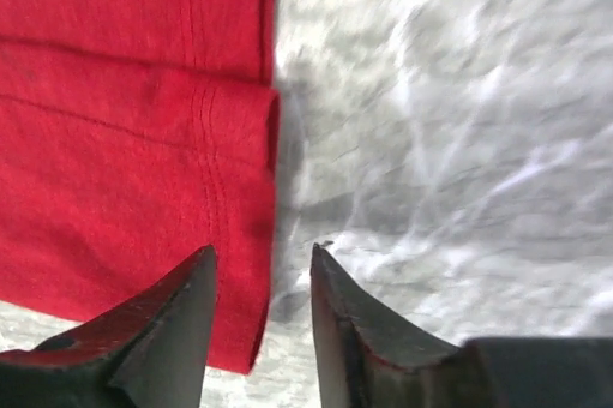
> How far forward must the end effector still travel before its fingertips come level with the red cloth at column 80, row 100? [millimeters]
41mm
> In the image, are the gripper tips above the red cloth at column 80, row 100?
no
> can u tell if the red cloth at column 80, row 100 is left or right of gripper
left
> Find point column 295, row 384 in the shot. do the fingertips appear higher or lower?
higher
